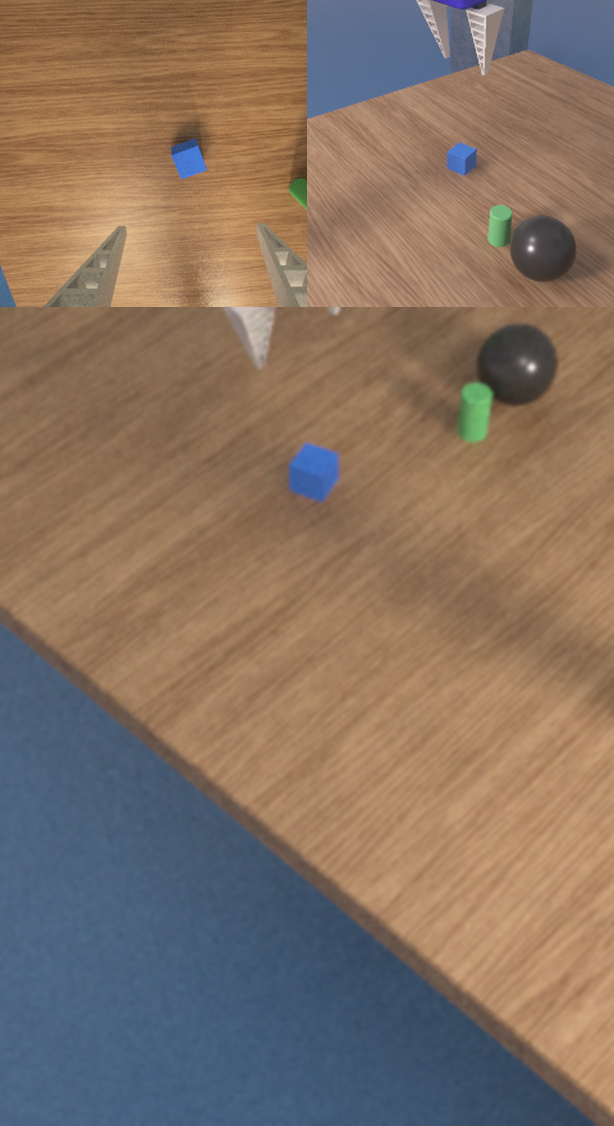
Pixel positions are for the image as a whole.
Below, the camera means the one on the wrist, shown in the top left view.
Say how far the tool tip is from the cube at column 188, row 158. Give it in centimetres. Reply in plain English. The distance from the fingertips to the cube at column 188, row 158 is 11.8 cm.
